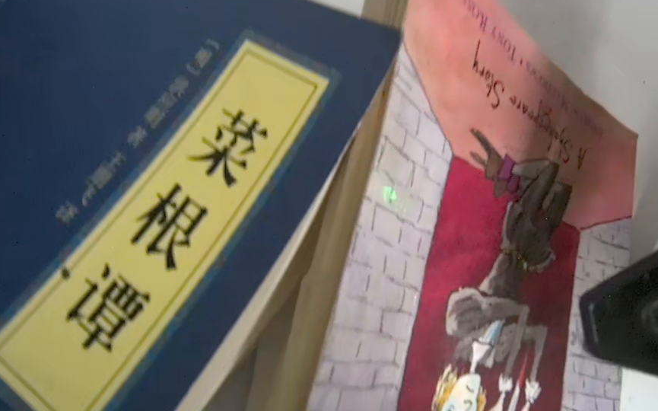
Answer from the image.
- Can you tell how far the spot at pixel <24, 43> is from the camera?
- around 5.9 in
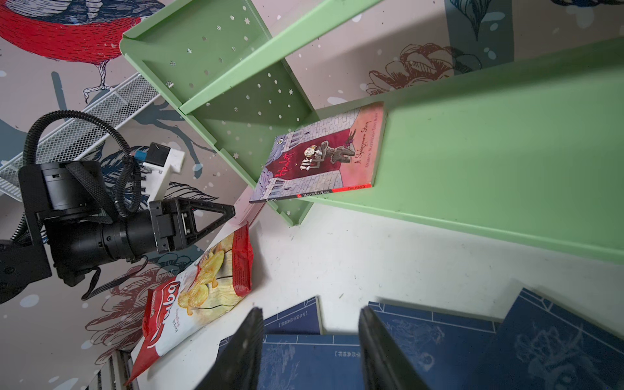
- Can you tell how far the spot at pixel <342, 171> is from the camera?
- around 10.1 in
